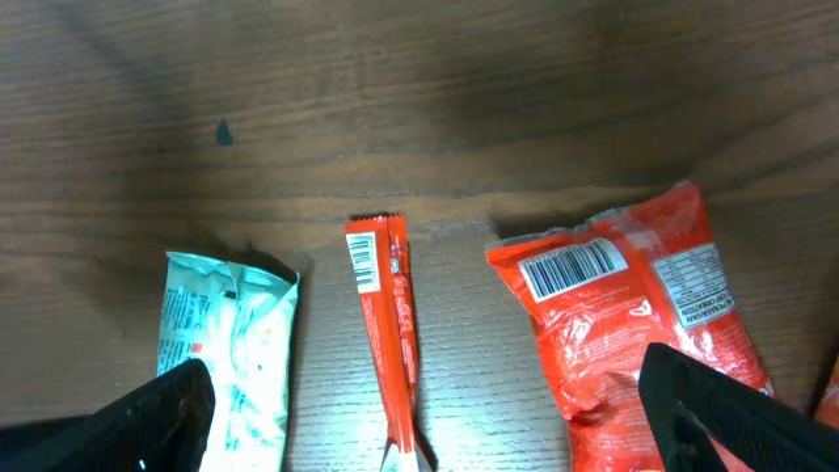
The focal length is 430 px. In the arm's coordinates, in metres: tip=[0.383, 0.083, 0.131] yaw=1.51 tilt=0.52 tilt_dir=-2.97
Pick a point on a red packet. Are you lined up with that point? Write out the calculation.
Red packet: pixel (376, 235)
Spot straight below the gripper: (450, 317)
Gap right in the image ~ -0.040 m
Gap up in the image ~ 0.045 m
Image right, in the arm's axes = (cos(yaw), sin(yaw)) = (cos(1.51), sin(1.51)) = (0.061, 0.998)
Image up, in the arm's axes = (-sin(yaw), cos(yaw)) = (-0.998, 0.061)
Move = gap right * image right + gap up * image up = -0.040 * (0.061, 0.998) + 0.045 * (-0.998, 0.061) = (-0.047, -0.037) m
Target = tip + move = (0.383, 0.083) + (-0.047, -0.037) = (0.336, 0.046) m
Length of the move = sqrt((-0.047)**2 + (-0.037)**2) = 0.060 m
Lined up (within 0.02 m)? 0.060 >= 0.02, so no
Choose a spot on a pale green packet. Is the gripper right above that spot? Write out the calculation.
Pale green packet: pixel (228, 302)
Spot straight below the gripper: (450, 317)
Gap right in the image ~ -0.119 m
Gap up in the image ~ 0.008 m
Image right, in the arm's axes = (cos(yaw), sin(yaw)) = (cos(1.51), sin(1.51)) = (0.061, 0.998)
Image up, in the arm's axes = (-sin(yaw), cos(yaw)) = (-0.998, 0.061)
Move = gap right * image right + gap up * image up = -0.119 * (0.061, 0.998) + 0.008 * (-0.998, 0.061) = (-0.015, -0.118) m
Target = tip + move = (0.383, 0.083) + (-0.015, -0.118) = (0.368, -0.035) m
Length of the move = sqrt((-0.015)**2 + (-0.118)**2) = 0.119 m
Lined up (within 0.02 m)? 0.119 >= 0.02, so no
